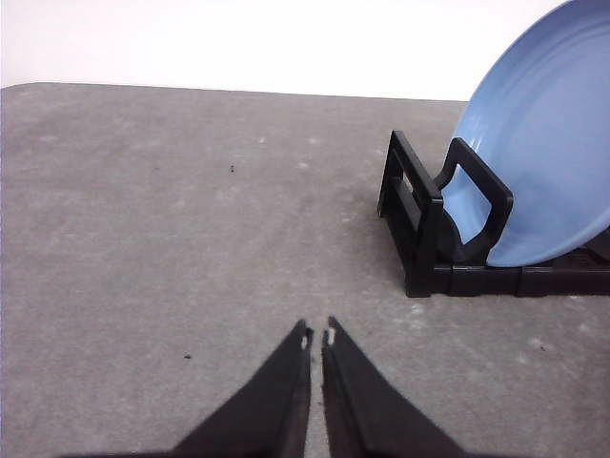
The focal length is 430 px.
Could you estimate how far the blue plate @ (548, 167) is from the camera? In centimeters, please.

Somewhere near 32.4 centimeters.

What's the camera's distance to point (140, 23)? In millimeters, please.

639 millimeters from the camera.

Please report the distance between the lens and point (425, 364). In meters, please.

Its depth is about 0.261 meters.

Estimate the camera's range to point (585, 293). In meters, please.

About 0.326 meters from the camera.

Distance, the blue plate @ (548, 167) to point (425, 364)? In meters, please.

~0.178 meters

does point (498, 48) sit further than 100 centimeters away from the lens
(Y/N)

N

